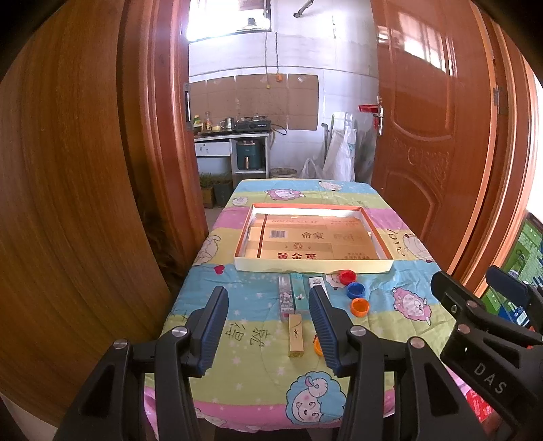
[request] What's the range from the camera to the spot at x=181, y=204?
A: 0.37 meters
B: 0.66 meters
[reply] A
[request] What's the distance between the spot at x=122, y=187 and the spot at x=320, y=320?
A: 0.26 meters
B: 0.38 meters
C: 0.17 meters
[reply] A
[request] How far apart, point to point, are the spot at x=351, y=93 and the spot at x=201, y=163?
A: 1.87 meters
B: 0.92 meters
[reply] A
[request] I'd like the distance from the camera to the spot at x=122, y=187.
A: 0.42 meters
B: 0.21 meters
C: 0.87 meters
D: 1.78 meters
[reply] B
